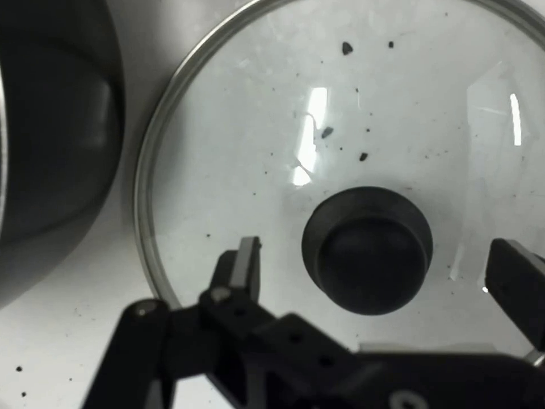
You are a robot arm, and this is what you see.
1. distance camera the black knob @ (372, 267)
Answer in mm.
170 mm
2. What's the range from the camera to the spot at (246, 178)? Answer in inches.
9.1 in
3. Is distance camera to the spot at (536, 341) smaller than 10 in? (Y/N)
Y
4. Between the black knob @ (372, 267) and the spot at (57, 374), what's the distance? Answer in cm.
24.1 cm
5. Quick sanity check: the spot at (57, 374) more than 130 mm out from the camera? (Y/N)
Y
